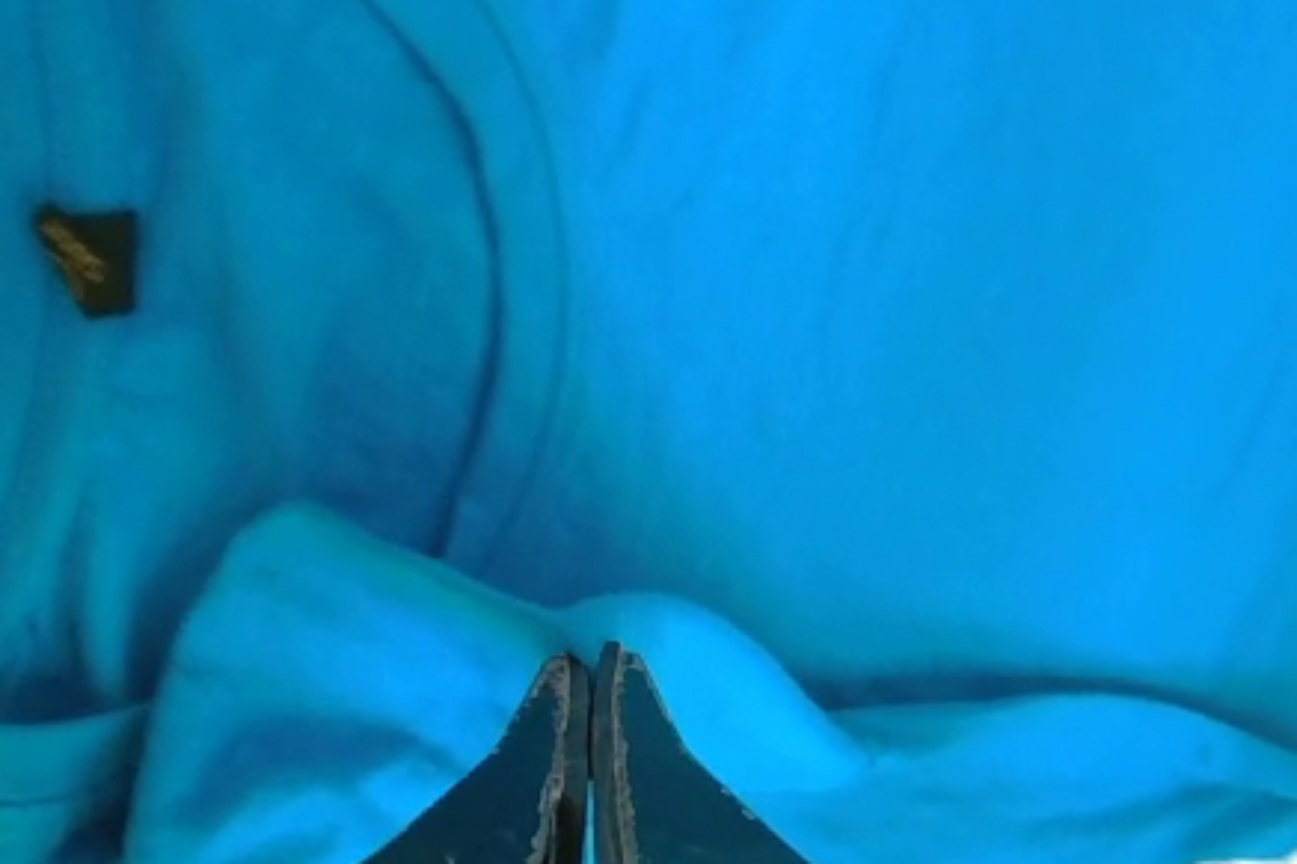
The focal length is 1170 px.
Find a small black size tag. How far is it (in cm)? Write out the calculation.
Pixel: (90, 244)
Endpoints: (86, 215), (86, 313)
Span in pixels = 313 − 215 = 98 px
Physical span ≈ 1.5 cm
Depth = focal length × physical span / span in pixels = 1170 × 1.5 / 98 = 17.9 cm
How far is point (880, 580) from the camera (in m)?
0.334
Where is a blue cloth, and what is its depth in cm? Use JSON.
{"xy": [906, 280], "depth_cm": 29.6}
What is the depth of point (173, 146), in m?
0.188
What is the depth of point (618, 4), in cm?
22.4
